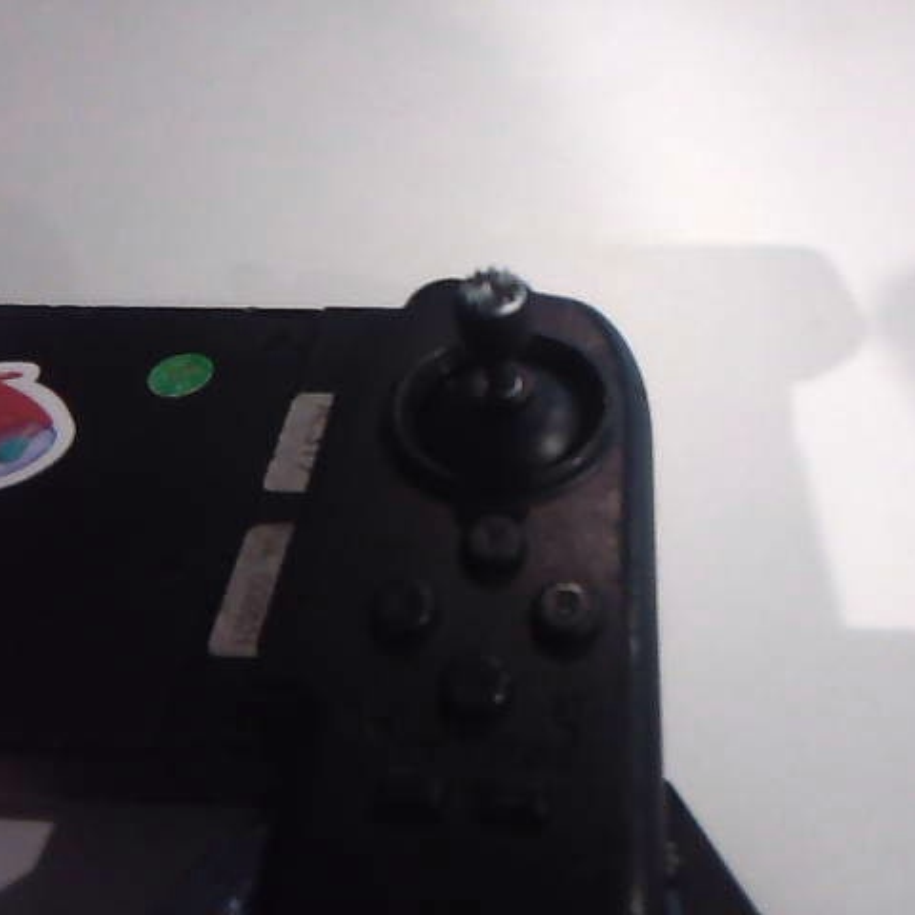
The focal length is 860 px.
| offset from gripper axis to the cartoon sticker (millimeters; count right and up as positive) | [-77, 16] |
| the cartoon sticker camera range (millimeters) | 133 |
